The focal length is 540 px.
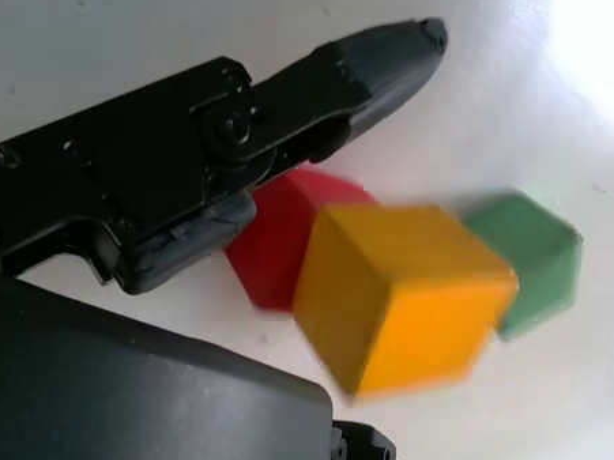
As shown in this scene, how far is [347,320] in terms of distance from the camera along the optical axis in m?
0.159

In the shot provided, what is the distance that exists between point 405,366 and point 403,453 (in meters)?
0.259

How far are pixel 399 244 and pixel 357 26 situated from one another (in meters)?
0.091

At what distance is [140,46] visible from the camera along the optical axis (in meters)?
0.174

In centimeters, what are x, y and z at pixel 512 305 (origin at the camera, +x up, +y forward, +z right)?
(-3.7, 26.3, 10.0)

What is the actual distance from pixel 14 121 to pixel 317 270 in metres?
0.108

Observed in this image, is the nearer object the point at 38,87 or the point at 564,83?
the point at 38,87

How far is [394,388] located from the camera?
0.165 m

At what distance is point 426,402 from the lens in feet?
1.191

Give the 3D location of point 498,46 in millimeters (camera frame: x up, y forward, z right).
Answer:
(79, 237, 83)

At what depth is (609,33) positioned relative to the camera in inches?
10.28

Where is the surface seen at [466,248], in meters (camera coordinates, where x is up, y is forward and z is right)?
(-0.006, 0.173, 0.051)

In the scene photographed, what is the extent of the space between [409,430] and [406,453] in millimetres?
28

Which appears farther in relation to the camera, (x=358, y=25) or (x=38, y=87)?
(x=358, y=25)

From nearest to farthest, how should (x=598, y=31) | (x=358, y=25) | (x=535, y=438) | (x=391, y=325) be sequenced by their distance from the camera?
(x=391, y=325) → (x=358, y=25) → (x=598, y=31) → (x=535, y=438)

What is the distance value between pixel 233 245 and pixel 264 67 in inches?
2.65

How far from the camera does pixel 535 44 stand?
0.805 ft

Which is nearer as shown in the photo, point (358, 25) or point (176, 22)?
point (176, 22)

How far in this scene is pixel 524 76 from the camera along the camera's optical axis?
253 mm

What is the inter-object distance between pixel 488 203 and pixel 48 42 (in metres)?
0.220

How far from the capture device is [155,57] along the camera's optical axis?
17.8 centimetres

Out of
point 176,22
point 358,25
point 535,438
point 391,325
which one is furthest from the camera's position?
point 535,438

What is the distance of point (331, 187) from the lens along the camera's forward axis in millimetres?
214
